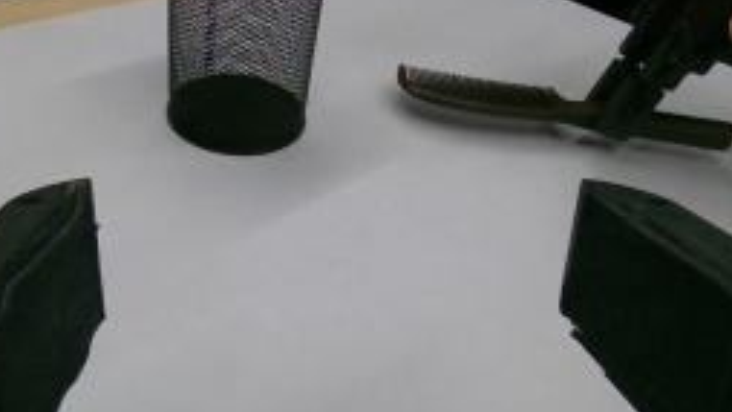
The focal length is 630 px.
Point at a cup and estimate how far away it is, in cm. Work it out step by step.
Location: (240, 76)
Endpoints: (168, 38), (315, 38)
Apparent size = 315 - 168 = 147 px
Actual size ≈ 7.6 cm
Distance = focal length * actual size / apparent size = 630 * 7.6 / 147 = 32.6 cm
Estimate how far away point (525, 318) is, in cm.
28.5
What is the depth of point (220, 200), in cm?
32.2
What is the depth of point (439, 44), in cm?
49.8
